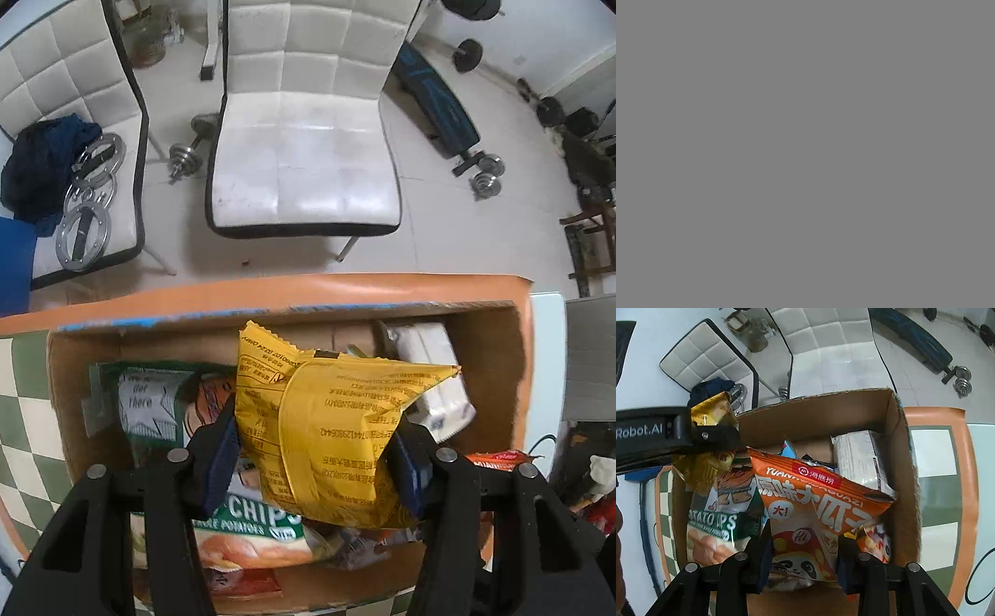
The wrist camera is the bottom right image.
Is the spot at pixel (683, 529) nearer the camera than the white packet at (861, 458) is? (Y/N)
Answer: N
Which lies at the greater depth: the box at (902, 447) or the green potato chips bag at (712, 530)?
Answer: The green potato chips bag.
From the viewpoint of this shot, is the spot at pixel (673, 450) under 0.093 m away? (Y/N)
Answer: Y
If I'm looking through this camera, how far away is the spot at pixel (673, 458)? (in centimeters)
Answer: It's about 8.6 cm away.
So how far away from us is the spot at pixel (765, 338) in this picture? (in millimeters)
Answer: 1383 mm, roughly.
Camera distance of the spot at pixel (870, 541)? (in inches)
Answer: It's about 5.5 in away.
